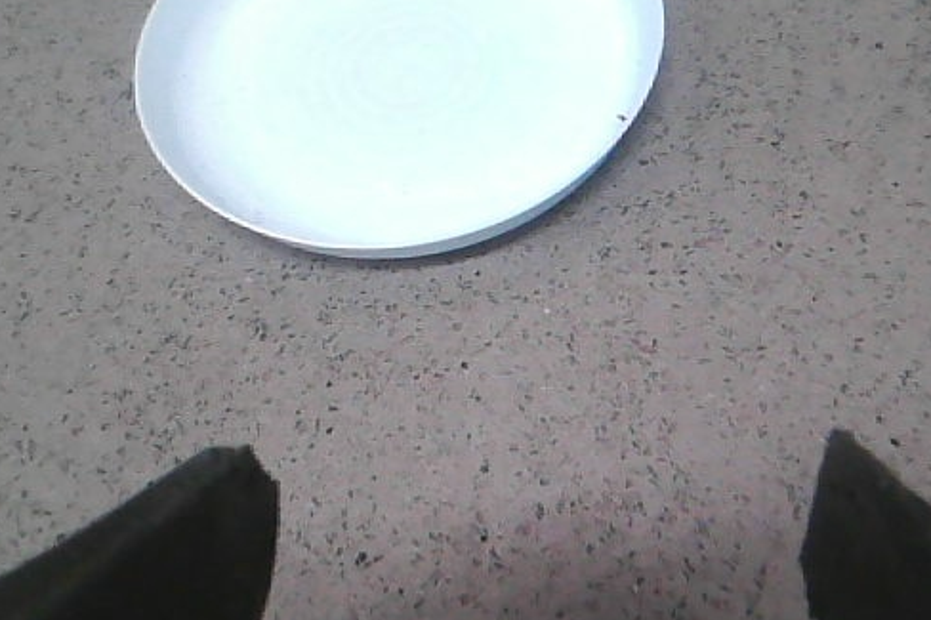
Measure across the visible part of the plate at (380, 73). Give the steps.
Actual span ≈ 18.0 cm
Opposite edges: (134, 74), (655, 74)
Span in the image = 655 − 134 = 521 px
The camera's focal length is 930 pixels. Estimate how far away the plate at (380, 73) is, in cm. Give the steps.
Depth = focal length × actual span ÷ span in the image = 930 × 18.0 ÷ 521 = 32.1 cm
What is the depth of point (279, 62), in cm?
35.1
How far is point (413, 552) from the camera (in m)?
0.254
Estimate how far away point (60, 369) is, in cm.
29.3
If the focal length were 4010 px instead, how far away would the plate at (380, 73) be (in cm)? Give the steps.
Depth = focal length × actual span ÷ span in the image = 4010 × 18.0 ÷ 521 = 138.5 cm
